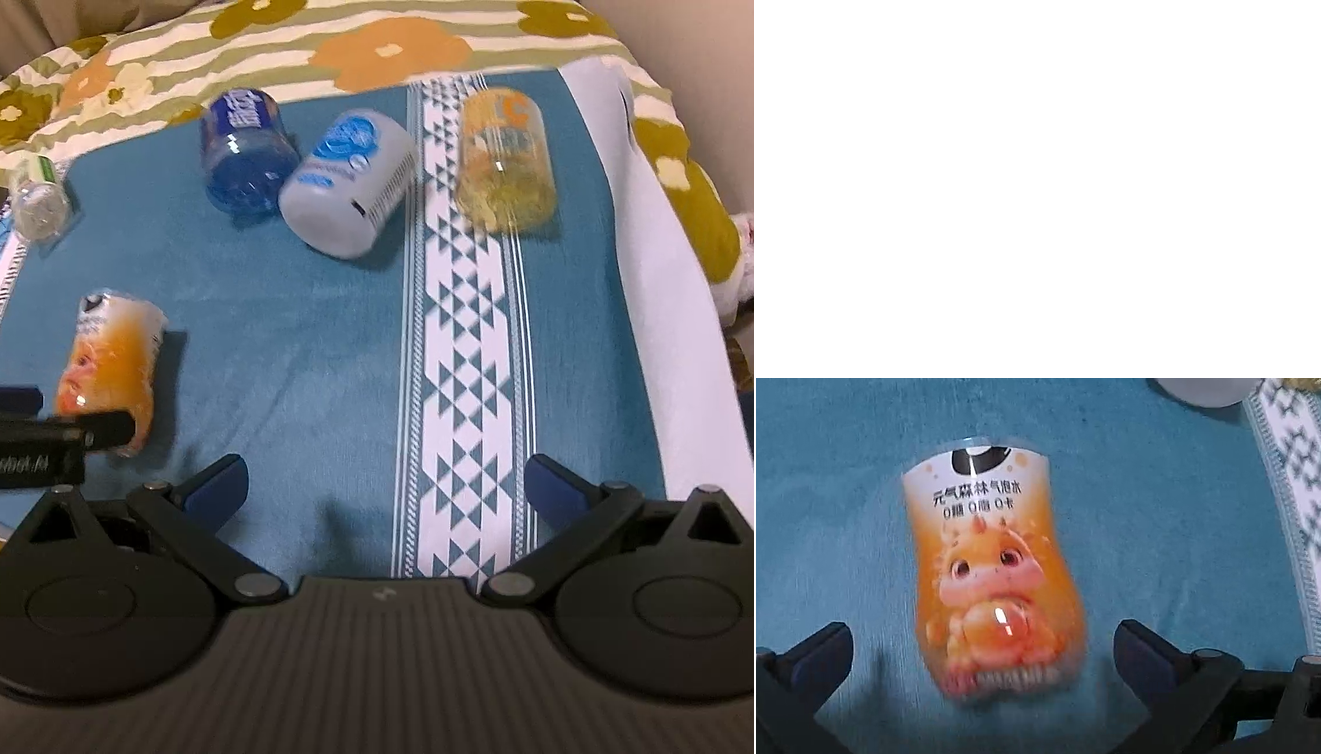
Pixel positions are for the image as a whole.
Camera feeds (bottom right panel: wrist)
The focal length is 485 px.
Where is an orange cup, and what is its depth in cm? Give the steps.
Pixel: (995, 576)
Opposite edges: (968, 446), (1012, 693)
Size in the image = √((1012 − 968)² + (693 − 446)²) = 251 px
True size ≈ 8.3 cm
Distance from the camera = focal length × true size / size in the image = 485 × 8.3 / 251 = 16.0 cm
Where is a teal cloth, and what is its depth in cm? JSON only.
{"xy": [830, 408], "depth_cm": 23.5}
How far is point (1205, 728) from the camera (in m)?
0.071
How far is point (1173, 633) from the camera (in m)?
0.206
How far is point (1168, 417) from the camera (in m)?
0.246
